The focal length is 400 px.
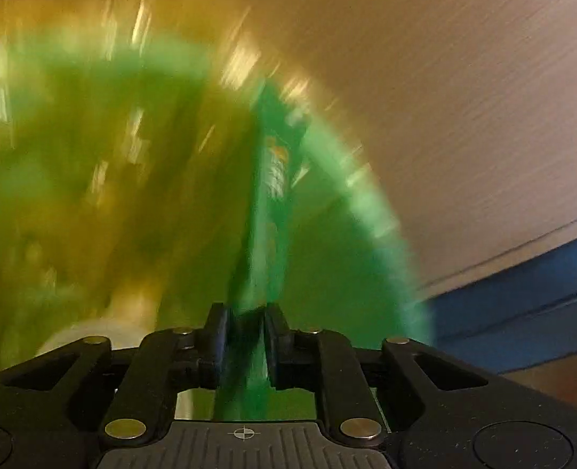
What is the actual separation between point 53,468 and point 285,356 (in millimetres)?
66

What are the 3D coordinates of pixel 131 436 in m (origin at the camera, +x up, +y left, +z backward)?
(-0.034, 0.025, -0.056)

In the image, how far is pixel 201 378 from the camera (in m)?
0.092

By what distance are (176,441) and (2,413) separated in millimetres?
34

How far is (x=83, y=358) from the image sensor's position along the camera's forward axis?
0.238 ft

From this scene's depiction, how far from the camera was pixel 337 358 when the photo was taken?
3.38 inches

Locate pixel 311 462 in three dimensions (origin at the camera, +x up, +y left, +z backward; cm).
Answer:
(-3.5, -0.4, -5.3)

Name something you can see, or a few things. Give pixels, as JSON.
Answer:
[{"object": "green wrapper", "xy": [273, 184]}]

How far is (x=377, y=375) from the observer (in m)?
0.090

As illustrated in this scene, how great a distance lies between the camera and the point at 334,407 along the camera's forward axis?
2.66 inches

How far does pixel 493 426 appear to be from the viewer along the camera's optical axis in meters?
0.058

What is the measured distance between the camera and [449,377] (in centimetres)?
8.1

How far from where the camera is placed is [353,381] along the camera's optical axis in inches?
2.99
